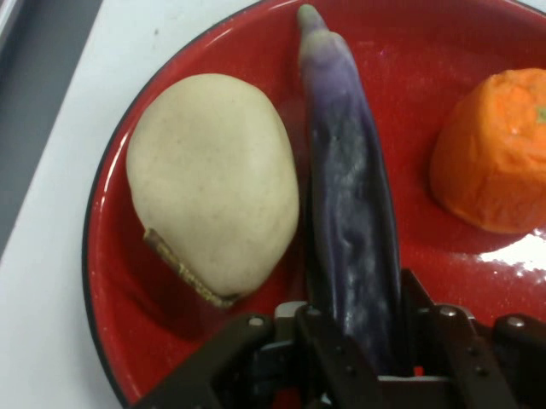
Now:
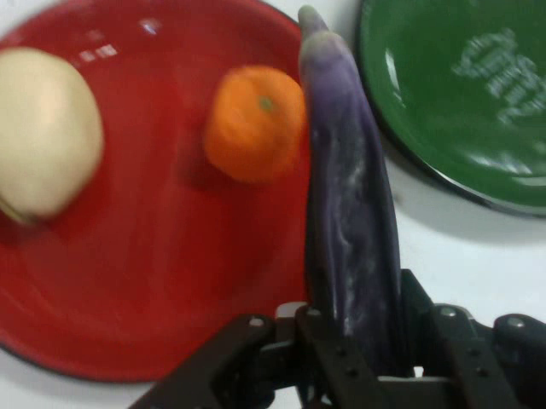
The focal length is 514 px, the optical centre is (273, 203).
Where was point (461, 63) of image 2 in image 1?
out of view
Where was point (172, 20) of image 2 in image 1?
[368, 33]
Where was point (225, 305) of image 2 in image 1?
out of view
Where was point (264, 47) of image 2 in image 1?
[493, 54]
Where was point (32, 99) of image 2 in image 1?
[237, 134]
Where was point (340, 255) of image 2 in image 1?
moved
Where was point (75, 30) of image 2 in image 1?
[252, 56]
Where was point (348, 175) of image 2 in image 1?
moved
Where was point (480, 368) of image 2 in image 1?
on the gripper
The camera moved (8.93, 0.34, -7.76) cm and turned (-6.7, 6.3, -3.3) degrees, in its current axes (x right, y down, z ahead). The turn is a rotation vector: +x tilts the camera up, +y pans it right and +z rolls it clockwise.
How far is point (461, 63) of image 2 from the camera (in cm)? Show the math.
Same point in image 1: out of view, so can't triangulate
Depth: about 33.9 cm
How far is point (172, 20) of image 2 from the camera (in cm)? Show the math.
Same point in image 1: (368, 33)
Lens distortion: small
Corrected for the turn = (368, 33) rotated by (6.7, -6.3, 3.3) degrees = (325, -29)
Shift in x = 325 - 172 = 153 px
Pixels from centre = 325 - 273 = 52 px
Depth = (focal length * move right - pixels from centre * move ahead) / shift = (514 * 8.93 - 52 * (-7.76)) / 153 = (4590.02 - (-403.52)) / 153 = 4993.54 / 153 = 32.6 cm
